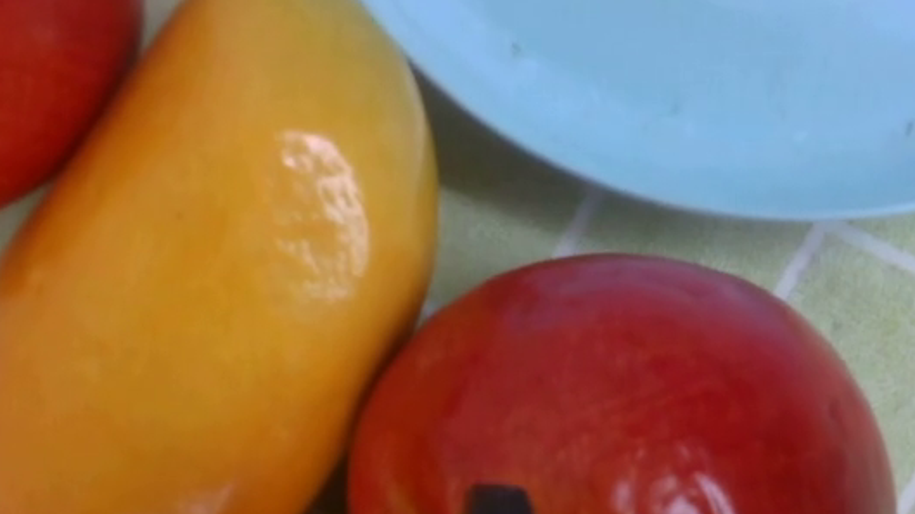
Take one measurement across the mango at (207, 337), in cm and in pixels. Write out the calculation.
Actual span ≈ 6.1 cm
Edges: (34, 213), (345, 435)
Apparent span = √((345 - 34)² + (435 - 213)²) = 382 px
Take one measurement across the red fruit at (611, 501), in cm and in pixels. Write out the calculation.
Actual span ≈ 7.8 cm
Edges: (350, 501), (895, 501)
Apparent span = 895 - 350 = 545 px
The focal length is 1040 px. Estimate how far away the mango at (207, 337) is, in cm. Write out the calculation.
Depth = focal length × actual span / apparent span = 1040 × 6.1 / 382 = 16.6 cm
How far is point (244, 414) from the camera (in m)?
0.159
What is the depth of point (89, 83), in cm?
16.7
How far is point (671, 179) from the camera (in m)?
0.176
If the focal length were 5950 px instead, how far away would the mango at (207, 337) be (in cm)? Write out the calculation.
Depth = focal length × actual span / apparent span = 5950 × 6.1 / 382 = 95.0 cm
